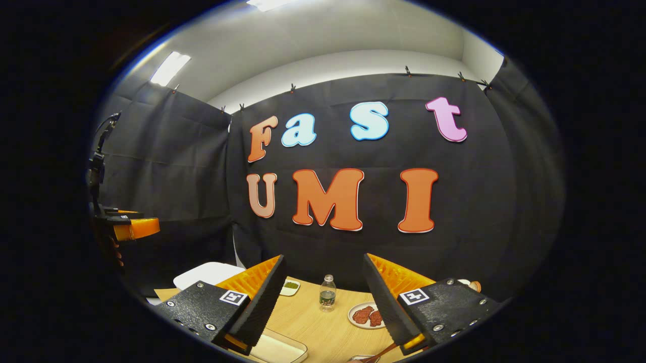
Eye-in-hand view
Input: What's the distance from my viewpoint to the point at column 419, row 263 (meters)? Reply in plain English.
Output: 0.538 m, roughly.
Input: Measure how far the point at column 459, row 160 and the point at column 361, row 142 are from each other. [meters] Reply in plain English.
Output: I get 0.461 m.
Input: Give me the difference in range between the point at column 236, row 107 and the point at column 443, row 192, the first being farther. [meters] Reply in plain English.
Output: 0.717 m more distance.
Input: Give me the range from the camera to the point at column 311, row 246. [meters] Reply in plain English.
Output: It's about 0.759 m away.
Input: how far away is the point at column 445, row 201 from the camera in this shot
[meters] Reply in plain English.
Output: I'd say 0.529 m.
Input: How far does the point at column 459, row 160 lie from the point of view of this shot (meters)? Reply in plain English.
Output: The camera is 0.513 m from the point at column 459, row 160.
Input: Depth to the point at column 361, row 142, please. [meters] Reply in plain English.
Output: That's 0.692 m.
